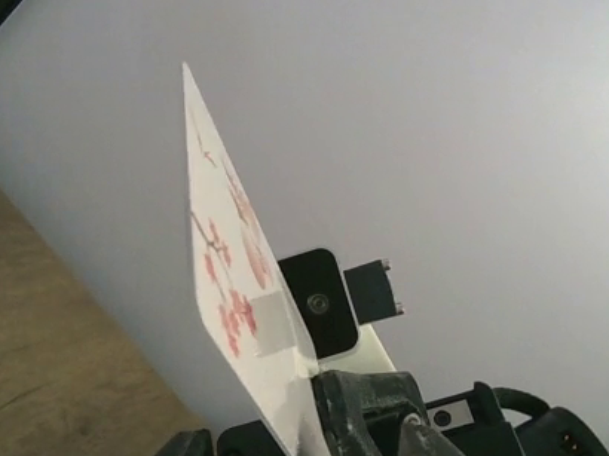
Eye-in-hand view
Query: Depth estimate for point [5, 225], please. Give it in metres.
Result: 0.658 m.
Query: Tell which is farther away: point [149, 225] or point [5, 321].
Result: Point [149, 225].
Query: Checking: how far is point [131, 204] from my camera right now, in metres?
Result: 0.737 m.
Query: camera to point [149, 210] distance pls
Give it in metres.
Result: 0.734 m.
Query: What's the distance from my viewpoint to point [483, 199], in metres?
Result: 0.673 m.
